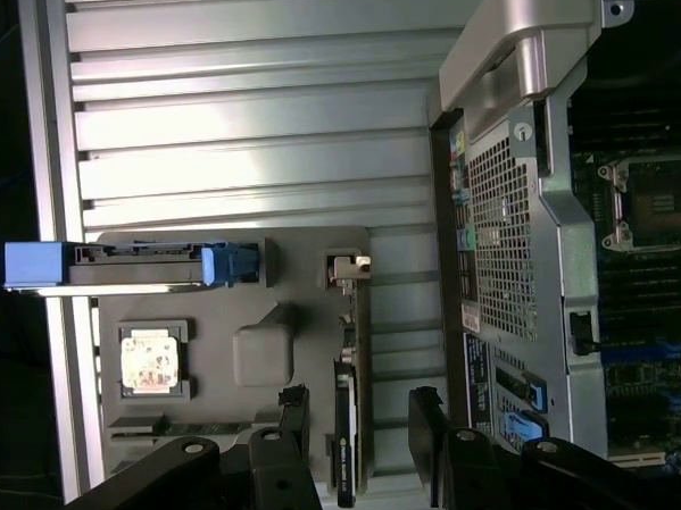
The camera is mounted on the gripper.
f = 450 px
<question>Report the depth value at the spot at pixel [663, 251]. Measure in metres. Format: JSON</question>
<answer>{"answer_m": 0.352}</answer>
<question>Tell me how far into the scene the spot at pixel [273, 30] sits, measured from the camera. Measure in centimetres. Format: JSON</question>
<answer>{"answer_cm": 36.4}</answer>
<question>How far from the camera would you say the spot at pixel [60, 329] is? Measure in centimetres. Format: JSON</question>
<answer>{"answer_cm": 35.8}</answer>
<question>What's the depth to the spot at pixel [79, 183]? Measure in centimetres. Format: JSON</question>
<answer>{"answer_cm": 36.2}</answer>
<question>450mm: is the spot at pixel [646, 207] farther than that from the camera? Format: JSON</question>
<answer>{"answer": false}</answer>
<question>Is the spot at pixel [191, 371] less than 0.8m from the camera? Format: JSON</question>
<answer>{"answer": true}</answer>
